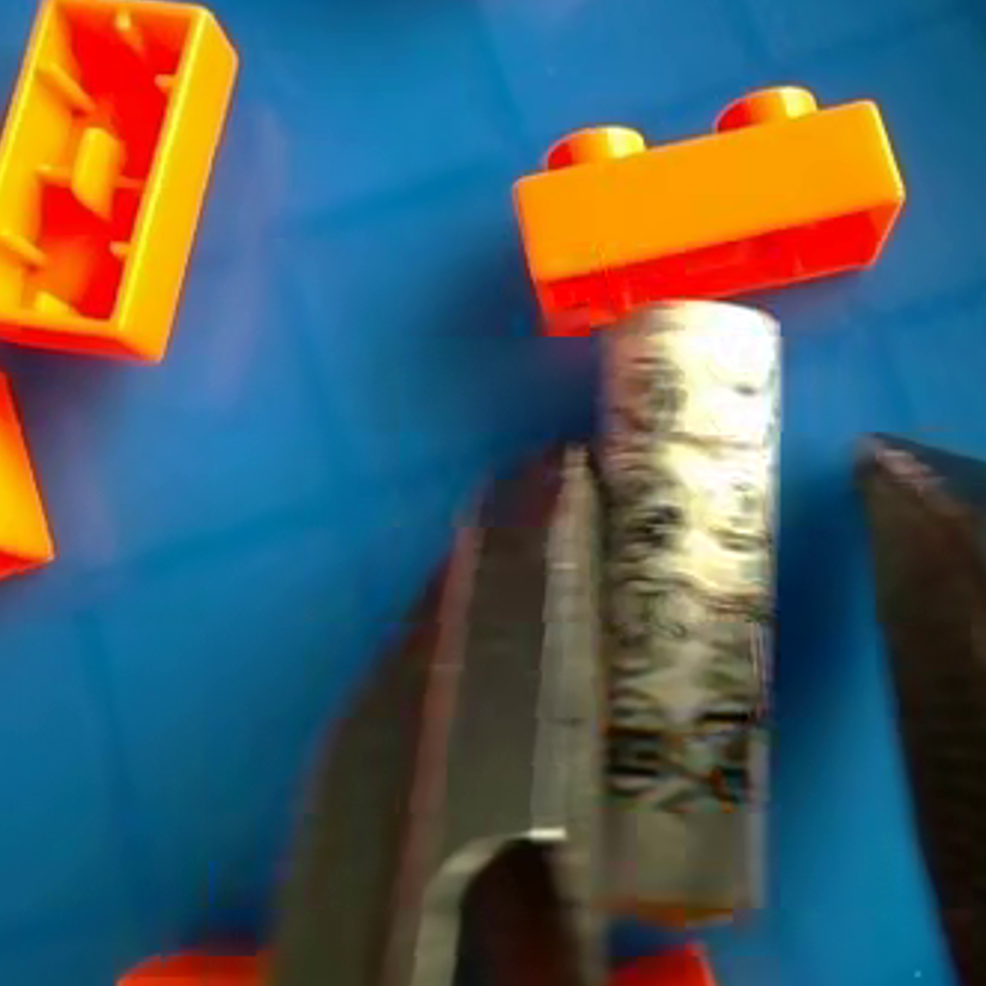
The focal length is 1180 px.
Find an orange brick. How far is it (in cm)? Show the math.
Position in the image: (710, 207)
Opposite edges: (521, 247), (895, 159)
Size in the image = sqrt((895 - 521)**2 + (247 - 159)**2) = 384 px
Physical size ~ 3.1 cm
Depth = focal length * physical size / size in the image = 1180 * 3.1 / 384 = 9.5 cm
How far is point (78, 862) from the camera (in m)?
0.095
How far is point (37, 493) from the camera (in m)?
0.104
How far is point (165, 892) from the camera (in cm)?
9.6
